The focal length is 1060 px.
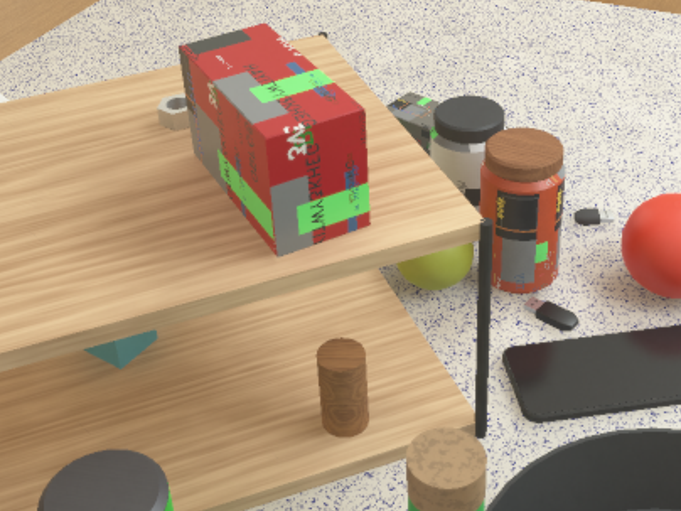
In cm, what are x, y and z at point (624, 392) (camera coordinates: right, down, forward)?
(19.3, 9.2, 73.8)

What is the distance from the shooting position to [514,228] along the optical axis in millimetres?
795

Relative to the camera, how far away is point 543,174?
76.9 cm

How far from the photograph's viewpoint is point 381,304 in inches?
32.20

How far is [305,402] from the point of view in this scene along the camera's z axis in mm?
740

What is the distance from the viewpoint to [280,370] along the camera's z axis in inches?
30.16

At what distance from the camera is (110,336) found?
56.9 centimetres

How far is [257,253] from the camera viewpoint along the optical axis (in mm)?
607

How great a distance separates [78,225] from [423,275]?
0.287 meters

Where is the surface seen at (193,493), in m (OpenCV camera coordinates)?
(-0.093, 0.149, 0.681)

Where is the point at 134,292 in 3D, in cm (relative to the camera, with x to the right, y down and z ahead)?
(-11.3, 2.0, 58.4)

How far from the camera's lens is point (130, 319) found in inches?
22.36

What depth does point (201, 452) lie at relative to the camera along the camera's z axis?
27.86 inches
